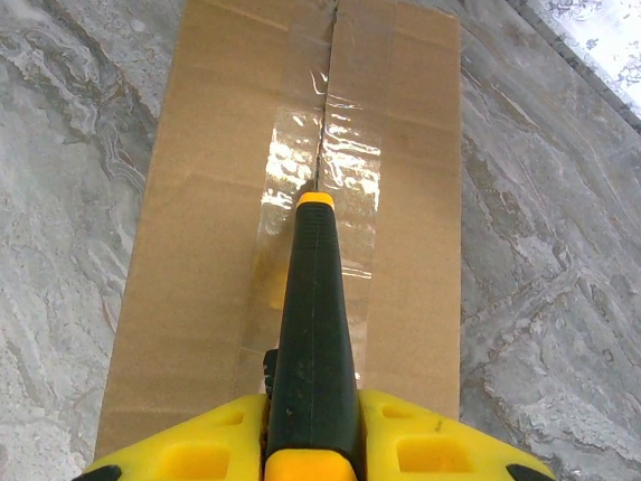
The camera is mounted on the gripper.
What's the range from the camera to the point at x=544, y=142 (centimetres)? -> Maybe 47.0 cm.
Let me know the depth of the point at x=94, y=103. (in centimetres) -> Looks like 32.0 cm.
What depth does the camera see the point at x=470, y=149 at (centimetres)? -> That's 43.2 cm.
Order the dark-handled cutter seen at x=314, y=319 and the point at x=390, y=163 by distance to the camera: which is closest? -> The dark-handled cutter seen at x=314, y=319, I think.
